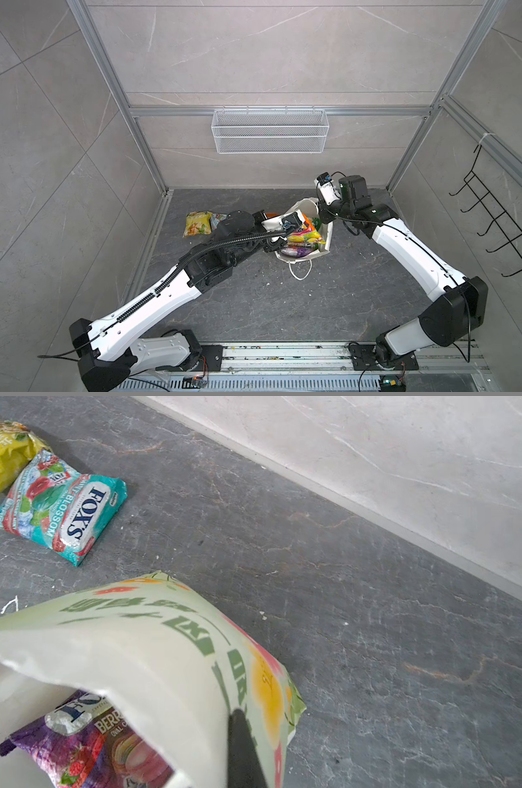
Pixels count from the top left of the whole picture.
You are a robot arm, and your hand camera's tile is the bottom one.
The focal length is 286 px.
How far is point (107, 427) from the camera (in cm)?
50.0
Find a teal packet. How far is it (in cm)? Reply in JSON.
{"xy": [65, 508], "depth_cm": 38.8}
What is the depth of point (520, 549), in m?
0.372
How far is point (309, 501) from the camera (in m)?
0.445
